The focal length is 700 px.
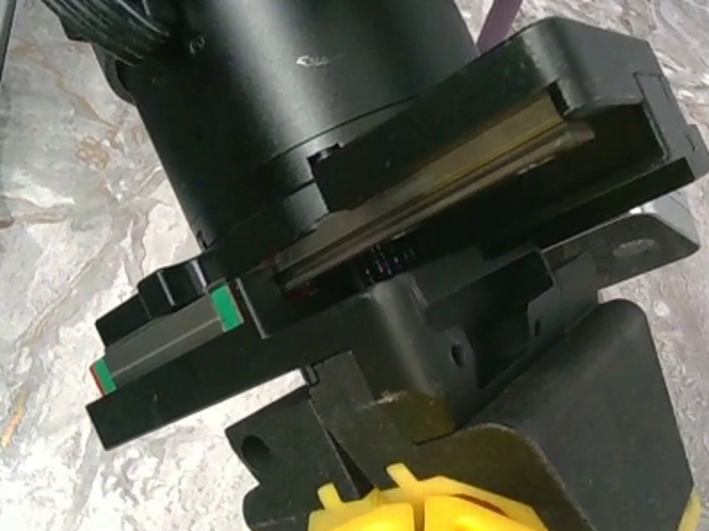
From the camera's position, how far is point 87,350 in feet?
1.089

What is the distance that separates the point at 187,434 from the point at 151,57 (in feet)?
0.786

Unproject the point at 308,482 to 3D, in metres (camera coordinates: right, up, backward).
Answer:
(-0.007, -0.032, -0.104)

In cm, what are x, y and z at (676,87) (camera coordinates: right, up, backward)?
(24.1, 13.3, -50.2)

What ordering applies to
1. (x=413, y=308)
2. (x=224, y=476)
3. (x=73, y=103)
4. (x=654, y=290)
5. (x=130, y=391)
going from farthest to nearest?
(x=73, y=103) > (x=654, y=290) > (x=224, y=476) > (x=130, y=391) > (x=413, y=308)

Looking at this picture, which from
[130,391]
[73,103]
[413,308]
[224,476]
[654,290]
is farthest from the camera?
[73,103]

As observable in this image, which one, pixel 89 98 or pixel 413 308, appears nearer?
pixel 413 308

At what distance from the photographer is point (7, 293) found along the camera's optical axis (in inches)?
13.56

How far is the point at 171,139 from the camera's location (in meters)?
0.107

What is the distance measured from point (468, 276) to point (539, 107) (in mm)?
29

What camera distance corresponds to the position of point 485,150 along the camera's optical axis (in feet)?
0.246

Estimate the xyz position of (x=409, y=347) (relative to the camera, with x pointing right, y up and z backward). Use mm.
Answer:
(7, -10, -82)

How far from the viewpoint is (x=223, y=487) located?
304 mm

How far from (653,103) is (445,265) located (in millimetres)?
33

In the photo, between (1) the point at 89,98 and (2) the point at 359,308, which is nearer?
(2) the point at 359,308

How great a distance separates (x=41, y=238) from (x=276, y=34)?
1.007 ft

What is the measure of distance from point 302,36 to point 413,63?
0.052 ft

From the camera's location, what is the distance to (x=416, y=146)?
0.252 feet

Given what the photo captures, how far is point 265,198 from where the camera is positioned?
97 mm

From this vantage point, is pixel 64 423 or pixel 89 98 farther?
pixel 89 98

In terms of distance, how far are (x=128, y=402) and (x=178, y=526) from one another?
0.201 meters

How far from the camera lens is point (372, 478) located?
0.093 metres

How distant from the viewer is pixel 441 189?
8.1cm
